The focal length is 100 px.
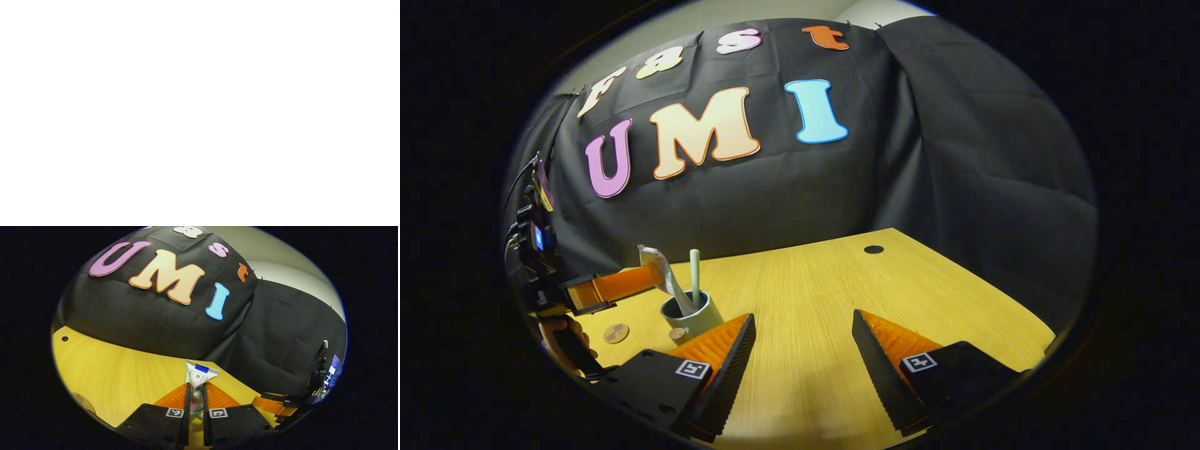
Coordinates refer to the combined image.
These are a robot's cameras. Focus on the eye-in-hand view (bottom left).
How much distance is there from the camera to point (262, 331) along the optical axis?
0.65m

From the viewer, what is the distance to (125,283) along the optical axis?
0.28 metres

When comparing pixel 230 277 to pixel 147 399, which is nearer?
pixel 147 399

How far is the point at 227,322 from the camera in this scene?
2.228 ft

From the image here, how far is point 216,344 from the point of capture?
27.88 inches

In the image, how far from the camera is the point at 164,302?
1.385ft

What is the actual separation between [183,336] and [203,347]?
0.17m

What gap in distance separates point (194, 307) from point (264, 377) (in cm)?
73.2

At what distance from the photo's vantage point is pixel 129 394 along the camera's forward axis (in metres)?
0.17

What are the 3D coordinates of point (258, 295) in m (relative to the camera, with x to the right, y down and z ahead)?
(0.537, -0.465, 0.697)

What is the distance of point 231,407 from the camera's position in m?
0.07

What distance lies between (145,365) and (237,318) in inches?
28.59

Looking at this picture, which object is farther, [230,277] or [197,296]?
[230,277]

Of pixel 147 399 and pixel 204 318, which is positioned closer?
pixel 147 399

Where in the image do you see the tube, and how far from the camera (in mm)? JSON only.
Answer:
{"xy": [199, 377], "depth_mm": 139}

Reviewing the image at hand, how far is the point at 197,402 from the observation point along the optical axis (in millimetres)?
122

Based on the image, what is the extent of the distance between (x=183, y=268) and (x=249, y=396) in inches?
31.47

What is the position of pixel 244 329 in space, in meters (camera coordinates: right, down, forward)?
(0.378, -0.100, 0.753)
